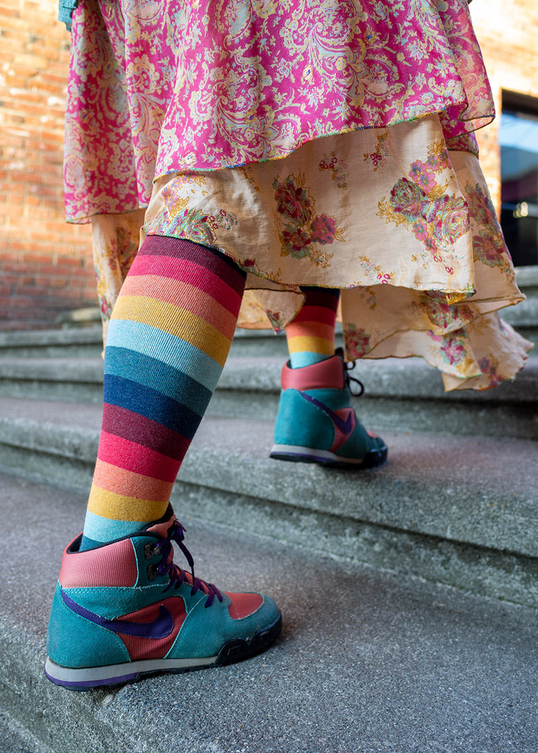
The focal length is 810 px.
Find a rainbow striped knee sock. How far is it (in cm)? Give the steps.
Pixel: (157, 378)
Endpoints: (110, 541), (196, 245)
Span in pixels = √((196 - 110)² + (541 - 245)²) = 308 px
Physical span ≈ 31.4 cm
Depth = focal length · physical span / span in pixels = 810 · 31.4 / 308 = 82.6 cm
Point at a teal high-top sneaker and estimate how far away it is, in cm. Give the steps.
Pixel: (147, 614)
Endpoints: (52, 614), (278, 614)
Span in pixels = 278 - 52 = 226 px
Physical span ≈ 24.0 cm
Depth = focal length · physical span / span in pixels = 810 · 24.0 / 226 = 86.0 cm
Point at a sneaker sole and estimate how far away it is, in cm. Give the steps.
Pixel: (160, 664)
Endpoints: (53, 682), (277, 637)
Span in pixels = √((277 - 53)² + (682 - 637)²) = 228 px
Physical span ≈ 24.7 cm
Depth = focal length · physical span / span in pixels = 810 · 24.7 / 228 = 87.8 cm
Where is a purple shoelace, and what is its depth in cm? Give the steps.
Pixel: (176, 568)
Endpoints: (164, 538), (209, 606)
Span in pixels = √((209 - 164)² + (606 - 538)²) = 82 px
Physical span ≈ 9.0 cm
Depth = focal length · physical span / span in pixels = 810 · 9.0 / 82 = 88.9 cm
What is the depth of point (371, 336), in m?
1.258
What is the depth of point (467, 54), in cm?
92.2
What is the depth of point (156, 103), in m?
0.922
